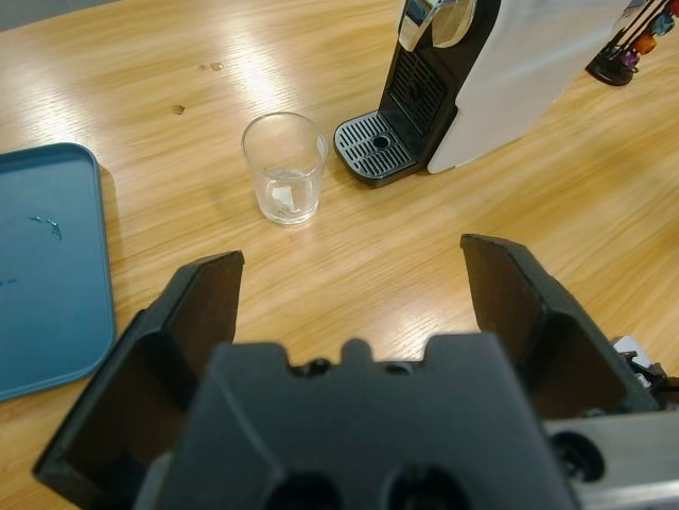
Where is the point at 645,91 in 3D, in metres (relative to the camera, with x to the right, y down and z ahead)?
(0.523, -0.320, 0.530)

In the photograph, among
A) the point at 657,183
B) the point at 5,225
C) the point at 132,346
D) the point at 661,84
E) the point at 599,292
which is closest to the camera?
the point at 132,346

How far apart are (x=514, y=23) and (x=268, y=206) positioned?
0.794 ft

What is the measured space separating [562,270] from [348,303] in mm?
262

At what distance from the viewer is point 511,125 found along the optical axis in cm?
37.8

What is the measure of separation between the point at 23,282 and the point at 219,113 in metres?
0.258

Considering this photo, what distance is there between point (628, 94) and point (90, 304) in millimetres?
814

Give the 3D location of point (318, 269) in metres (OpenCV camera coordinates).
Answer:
(-0.028, -0.006, 0.324)

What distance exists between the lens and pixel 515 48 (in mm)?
245

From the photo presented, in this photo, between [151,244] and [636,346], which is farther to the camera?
[636,346]

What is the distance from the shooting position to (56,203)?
300mm

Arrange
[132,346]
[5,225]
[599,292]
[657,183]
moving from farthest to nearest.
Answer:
[657,183]
[599,292]
[5,225]
[132,346]

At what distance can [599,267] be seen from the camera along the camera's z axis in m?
0.382

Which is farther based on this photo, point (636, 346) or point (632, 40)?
point (632, 40)

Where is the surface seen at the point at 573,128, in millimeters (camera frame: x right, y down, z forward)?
(335, -217, 461)

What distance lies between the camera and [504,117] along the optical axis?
34.5 cm

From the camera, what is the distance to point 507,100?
0.315 m

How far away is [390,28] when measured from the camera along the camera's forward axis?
0.470m

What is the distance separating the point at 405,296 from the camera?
12.95 inches

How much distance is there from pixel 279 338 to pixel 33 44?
47.4 centimetres

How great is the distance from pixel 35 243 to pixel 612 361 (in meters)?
0.410

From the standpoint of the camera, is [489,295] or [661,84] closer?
[489,295]

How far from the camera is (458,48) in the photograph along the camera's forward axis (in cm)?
24.8
